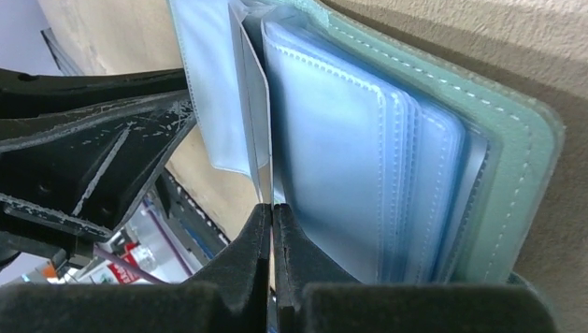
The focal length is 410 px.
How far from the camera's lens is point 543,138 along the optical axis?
0.073 metres

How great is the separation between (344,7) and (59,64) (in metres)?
0.657

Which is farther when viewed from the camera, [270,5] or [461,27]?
[270,5]

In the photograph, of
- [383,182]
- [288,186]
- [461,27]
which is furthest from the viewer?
[288,186]

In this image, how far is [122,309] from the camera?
32mm

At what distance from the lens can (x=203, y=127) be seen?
178 millimetres

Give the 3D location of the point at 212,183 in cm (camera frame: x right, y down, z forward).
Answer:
(-5.7, 1.2, 28.0)

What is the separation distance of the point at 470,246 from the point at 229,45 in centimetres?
9.6

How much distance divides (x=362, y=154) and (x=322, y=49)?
0.094 feet

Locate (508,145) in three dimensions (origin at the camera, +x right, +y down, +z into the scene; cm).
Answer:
(4.0, -0.4, 7.8)

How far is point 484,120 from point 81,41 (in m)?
0.439

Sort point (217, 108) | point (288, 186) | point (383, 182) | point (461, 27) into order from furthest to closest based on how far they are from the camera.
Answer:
1. point (217, 108)
2. point (288, 186)
3. point (383, 182)
4. point (461, 27)

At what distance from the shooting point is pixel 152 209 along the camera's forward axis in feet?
1.757

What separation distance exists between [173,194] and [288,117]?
0.960ft

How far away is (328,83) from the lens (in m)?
0.103

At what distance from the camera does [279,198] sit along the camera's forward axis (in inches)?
5.88

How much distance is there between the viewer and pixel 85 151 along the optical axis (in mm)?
176

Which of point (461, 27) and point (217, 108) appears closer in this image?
point (461, 27)

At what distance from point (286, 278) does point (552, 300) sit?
66mm

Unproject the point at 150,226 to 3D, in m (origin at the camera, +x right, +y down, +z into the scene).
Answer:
(-0.254, 0.106, 0.701)

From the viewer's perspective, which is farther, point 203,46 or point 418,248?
point 203,46

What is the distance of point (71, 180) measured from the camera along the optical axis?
18.1cm

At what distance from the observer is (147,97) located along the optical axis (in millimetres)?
176
